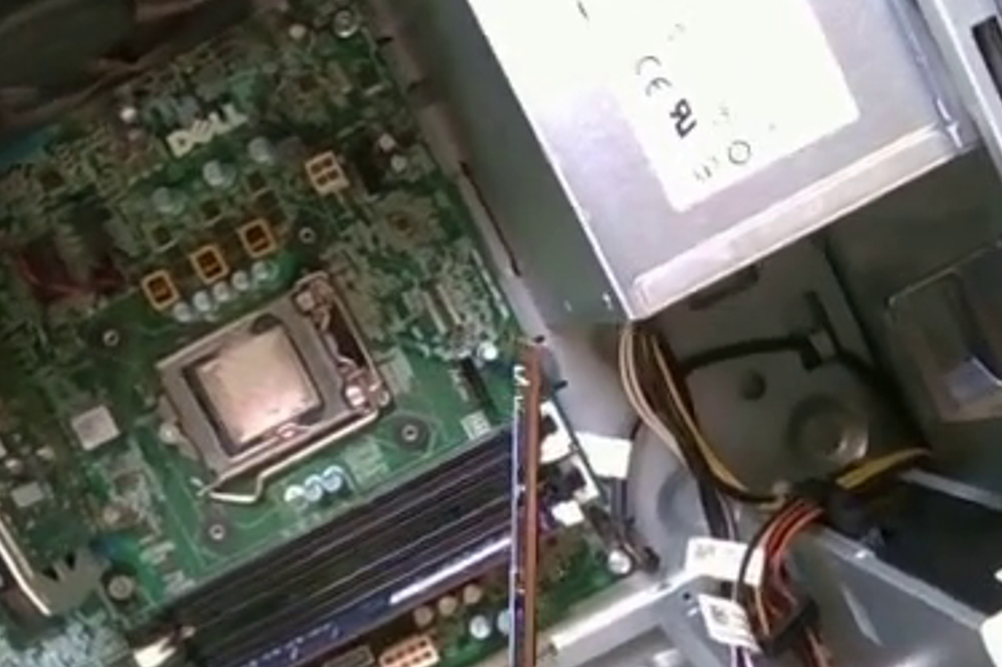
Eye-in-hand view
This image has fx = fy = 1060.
Q: If only the right half of the picture were kept, would the part of the green motherboard at (180,333) be cropped out?
A: yes
Q: To make the centring error on the CPU socket worse, should the camera be rotated right or left?
A: right
Q: If I push the green motherboard at (180,333) from its right side, will it move toward the centre or away from the centre of the photo?
A: away from the centre
